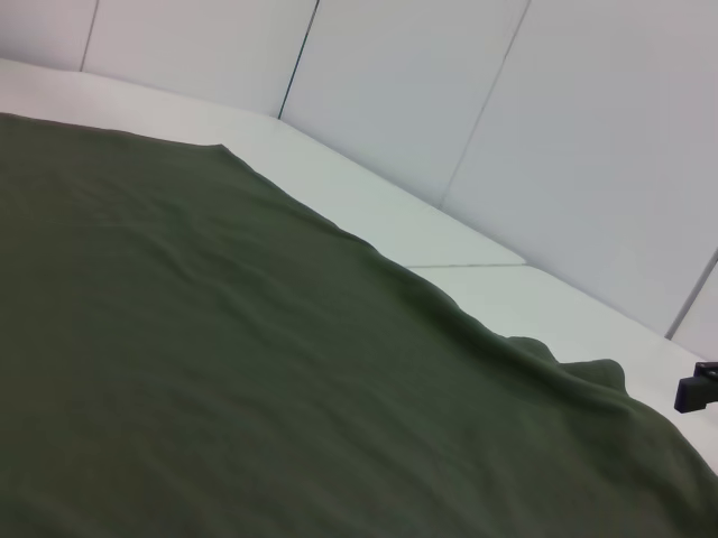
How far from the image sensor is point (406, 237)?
0.835 metres

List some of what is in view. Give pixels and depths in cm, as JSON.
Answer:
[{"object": "shirt", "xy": [226, 371], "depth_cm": 38.6}]

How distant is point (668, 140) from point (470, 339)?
0.475 m

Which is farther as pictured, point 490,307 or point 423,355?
point 490,307

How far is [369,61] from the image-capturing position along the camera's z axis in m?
1.141

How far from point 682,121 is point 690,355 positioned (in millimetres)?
287

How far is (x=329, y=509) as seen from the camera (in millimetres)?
308

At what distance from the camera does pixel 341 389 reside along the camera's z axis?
416mm

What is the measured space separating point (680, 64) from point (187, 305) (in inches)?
27.85

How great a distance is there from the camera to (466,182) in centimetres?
104.2

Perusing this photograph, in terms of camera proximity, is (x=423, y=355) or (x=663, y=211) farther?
(x=663, y=211)

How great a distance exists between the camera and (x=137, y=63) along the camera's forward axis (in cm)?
103.1

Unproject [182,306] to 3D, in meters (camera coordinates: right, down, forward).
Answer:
(-0.108, 0.021, 0.437)

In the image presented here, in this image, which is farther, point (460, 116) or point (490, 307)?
point (460, 116)

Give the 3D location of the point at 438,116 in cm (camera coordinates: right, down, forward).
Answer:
(13.6, -24.6, 106.7)

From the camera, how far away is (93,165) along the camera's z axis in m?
0.614

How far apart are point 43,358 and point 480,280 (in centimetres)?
53.9

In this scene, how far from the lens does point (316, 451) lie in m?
0.346
